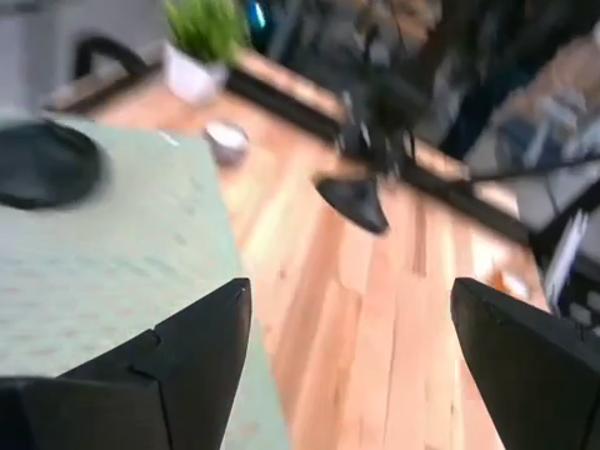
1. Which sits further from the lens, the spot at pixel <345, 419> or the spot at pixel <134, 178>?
the spot at pixel <345, 419>
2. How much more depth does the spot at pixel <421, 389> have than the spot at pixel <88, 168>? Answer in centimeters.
19.1 centimetres
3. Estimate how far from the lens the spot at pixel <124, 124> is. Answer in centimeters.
52.4 centimetres
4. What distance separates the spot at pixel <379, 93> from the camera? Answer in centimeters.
63.1 centimetres
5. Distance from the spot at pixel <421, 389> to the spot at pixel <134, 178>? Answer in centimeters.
35.6 centimetres
